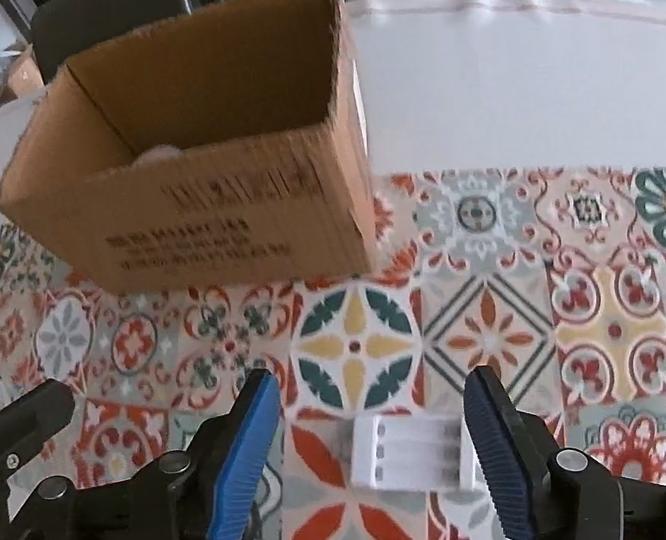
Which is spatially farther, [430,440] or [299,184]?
[430,440]

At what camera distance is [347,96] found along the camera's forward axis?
21.4cm

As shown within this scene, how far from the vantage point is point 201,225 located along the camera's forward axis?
23.8 cm

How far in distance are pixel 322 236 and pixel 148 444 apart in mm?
203

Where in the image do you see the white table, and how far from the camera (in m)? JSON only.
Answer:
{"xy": [576, 84], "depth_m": 0.352}

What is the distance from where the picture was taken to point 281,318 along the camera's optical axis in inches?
12.18

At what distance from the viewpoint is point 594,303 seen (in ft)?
0.861

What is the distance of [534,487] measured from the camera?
0.217 feet

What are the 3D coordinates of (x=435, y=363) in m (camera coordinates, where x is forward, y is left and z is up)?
(0.272, -0.066, -0.061)

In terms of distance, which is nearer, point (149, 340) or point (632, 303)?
point (632, 303)

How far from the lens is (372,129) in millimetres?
370

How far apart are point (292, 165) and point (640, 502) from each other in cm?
17.9

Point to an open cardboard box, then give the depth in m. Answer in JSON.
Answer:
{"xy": [223, 204], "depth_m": 0.220}

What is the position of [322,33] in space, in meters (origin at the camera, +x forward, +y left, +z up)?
(0.272, 0.010, 0.165)

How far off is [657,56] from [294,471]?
552 mm

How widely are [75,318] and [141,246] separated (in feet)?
0.524

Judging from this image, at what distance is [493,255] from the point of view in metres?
0.295

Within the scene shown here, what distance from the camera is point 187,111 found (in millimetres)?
340

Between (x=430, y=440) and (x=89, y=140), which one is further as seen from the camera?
(x=89, y=140)

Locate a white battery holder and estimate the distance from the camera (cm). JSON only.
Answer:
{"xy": [410, 451], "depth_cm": 24.7}
